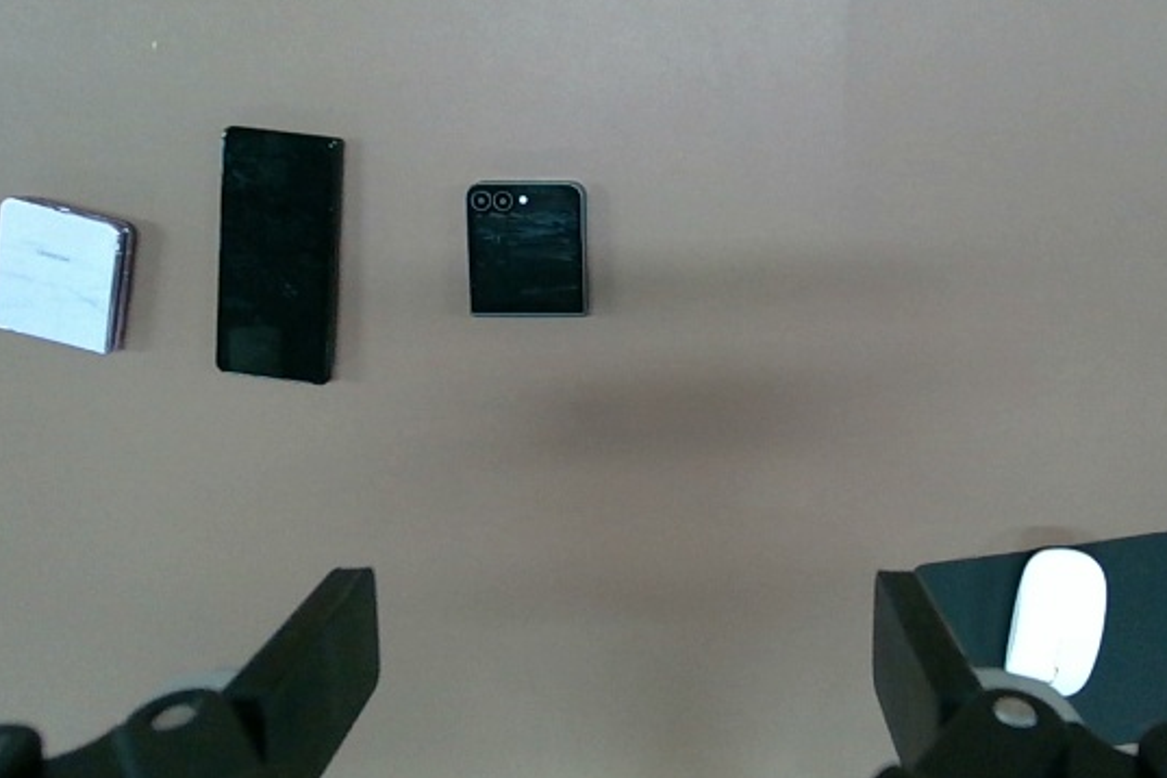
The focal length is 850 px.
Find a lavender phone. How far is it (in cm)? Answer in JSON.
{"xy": [61, 274], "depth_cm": 51.9}
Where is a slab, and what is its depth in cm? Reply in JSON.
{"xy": [279, 255], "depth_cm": 52.2}
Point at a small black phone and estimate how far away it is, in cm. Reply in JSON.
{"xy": [526, 251], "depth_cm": 52.2}
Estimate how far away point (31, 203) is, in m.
0.511
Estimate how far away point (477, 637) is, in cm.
58.2
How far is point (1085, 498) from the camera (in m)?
0.559
